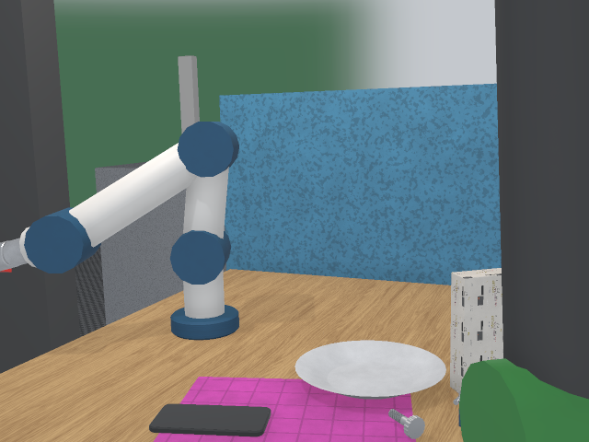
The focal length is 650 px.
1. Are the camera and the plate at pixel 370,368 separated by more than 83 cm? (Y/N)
Y
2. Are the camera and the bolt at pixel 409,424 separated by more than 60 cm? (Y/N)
Y
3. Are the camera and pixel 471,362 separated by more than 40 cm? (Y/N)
Y
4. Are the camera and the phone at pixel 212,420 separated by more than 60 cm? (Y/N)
Y
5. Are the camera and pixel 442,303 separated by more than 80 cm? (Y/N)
Y
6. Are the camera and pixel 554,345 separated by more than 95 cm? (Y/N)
N
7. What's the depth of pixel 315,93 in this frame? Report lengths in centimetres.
about 165.2 cm
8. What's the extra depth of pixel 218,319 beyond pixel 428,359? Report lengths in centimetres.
about 19.6 cm
